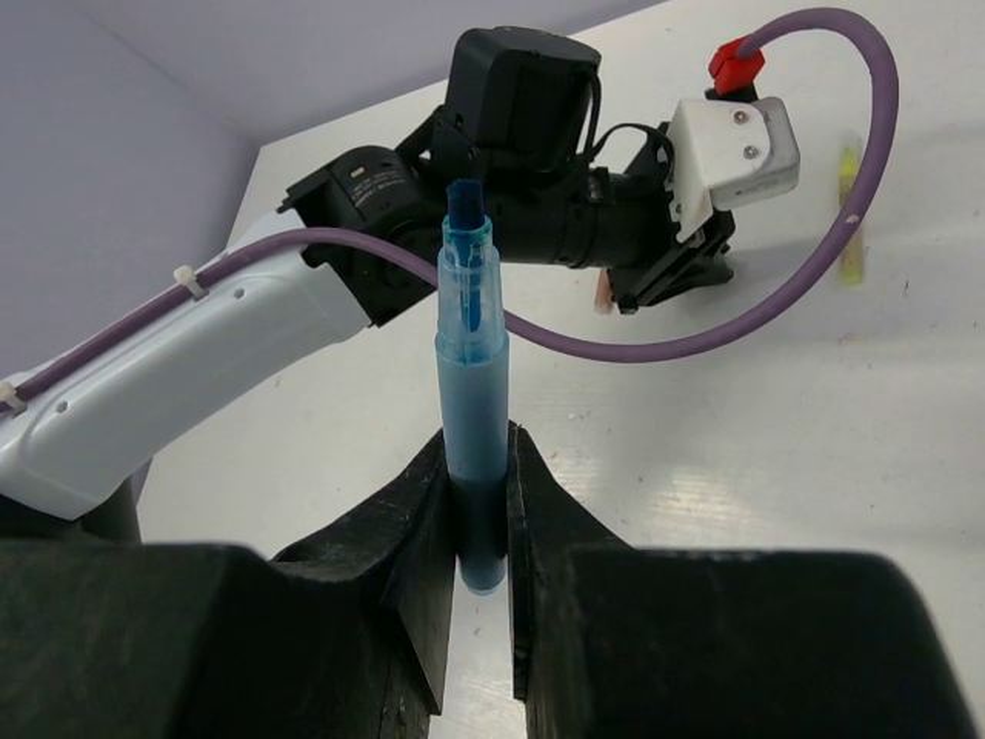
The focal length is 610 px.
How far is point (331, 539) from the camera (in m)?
0.08
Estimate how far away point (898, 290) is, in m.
0.38
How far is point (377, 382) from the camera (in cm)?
61.1
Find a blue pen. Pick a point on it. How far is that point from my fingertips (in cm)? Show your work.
Where the fingertips would meet: pixel (483, 441), depth ~ 14.9 cm
Blue pen: pixel (470, 342), depth ~ 9.2 cm
Ahead = object depth - fingertip depth = 9.2 - 14.9 = -5.7 cm
Right of the fingertips ~ 0.0 cm
Down from the fingertips ~ -2.2 cm
Distance = sqrt(ahead**2 + right**2 + down**2) = sqrt((-5.7)**2 + 0.0**2 + (-2.2)**2) = 6.1 cm
